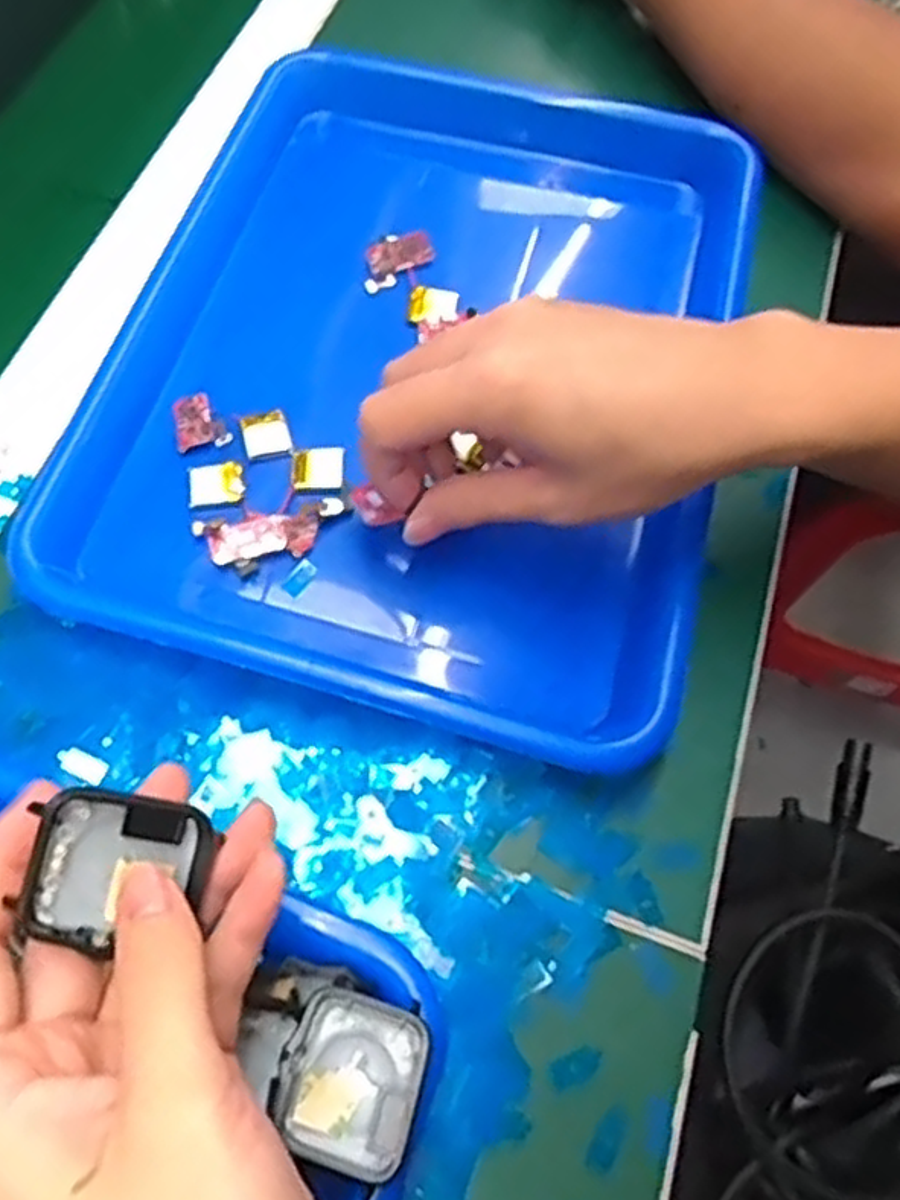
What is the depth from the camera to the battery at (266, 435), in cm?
40.2
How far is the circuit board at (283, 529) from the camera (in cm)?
37.7
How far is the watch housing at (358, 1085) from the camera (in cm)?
27.1
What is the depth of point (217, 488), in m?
0.389
